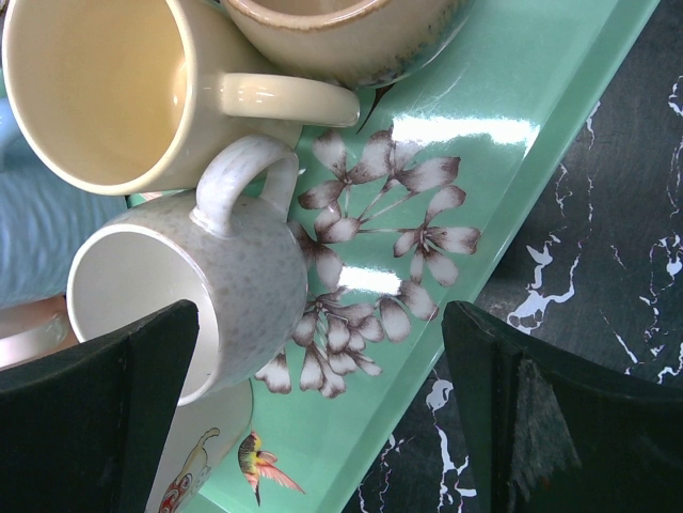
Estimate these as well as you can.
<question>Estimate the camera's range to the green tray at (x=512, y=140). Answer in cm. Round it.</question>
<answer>20</answer>
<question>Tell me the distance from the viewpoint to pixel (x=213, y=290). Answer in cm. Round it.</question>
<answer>15</answer>
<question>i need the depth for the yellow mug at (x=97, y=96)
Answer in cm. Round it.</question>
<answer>18</answer>
